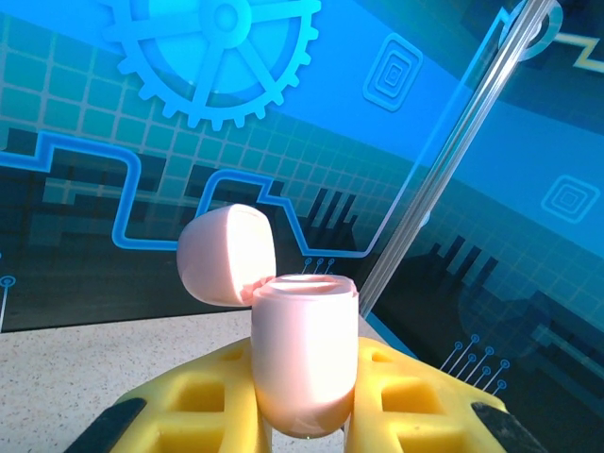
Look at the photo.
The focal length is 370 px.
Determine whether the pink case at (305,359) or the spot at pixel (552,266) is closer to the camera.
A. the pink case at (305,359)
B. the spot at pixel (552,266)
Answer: A
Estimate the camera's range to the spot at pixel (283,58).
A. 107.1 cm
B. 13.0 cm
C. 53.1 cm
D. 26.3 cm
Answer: C
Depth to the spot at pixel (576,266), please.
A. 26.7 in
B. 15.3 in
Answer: A
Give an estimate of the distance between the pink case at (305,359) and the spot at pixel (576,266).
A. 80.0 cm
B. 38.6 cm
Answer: A
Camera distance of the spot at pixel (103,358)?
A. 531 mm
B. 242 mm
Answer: A
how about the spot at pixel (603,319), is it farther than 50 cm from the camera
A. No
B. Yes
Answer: B
